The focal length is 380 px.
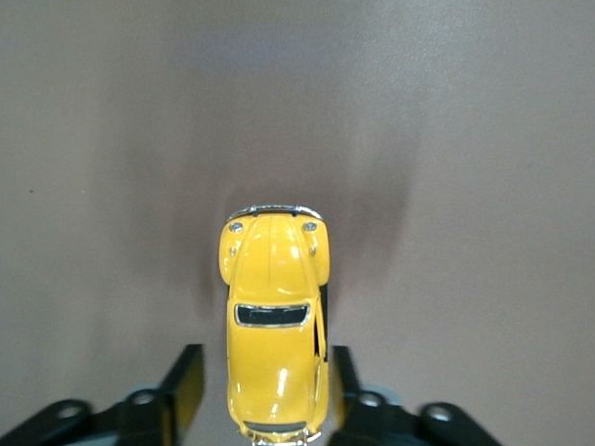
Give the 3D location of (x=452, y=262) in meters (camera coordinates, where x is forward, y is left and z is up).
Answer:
(0.177, -0.073, -0.019)

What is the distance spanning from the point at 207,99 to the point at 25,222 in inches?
4.17

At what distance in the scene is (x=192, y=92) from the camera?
0.555 feet

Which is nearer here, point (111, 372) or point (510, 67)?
point (510, 67)

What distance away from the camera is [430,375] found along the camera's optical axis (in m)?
0.185

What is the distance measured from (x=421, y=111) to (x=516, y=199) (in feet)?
0.194

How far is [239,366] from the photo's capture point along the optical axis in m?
0.150

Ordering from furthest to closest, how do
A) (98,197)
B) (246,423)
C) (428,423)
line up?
(98,197), (246,423), (428,423)

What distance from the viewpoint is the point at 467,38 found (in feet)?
0.537

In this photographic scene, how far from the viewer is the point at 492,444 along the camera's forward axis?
94 millimetres

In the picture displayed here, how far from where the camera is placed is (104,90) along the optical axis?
17.0cm

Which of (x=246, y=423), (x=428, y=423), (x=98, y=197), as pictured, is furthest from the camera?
(x=98, y=197)

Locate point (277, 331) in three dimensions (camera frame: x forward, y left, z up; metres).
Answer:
(0.147, 0.008, -0.042)

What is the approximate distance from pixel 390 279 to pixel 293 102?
3.68 inches

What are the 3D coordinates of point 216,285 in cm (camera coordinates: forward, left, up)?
(18.2, 3.9, -3.0)

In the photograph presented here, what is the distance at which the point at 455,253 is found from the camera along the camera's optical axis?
0.580 ft

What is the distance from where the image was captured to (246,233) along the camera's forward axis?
6.23 inches

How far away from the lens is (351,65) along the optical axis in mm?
166

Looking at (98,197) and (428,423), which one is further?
(98,197)

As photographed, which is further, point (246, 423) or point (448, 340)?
point (448, 340)

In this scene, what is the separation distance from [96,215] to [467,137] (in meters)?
0.175

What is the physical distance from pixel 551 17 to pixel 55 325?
26.9 cm

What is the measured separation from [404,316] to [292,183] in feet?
0.273
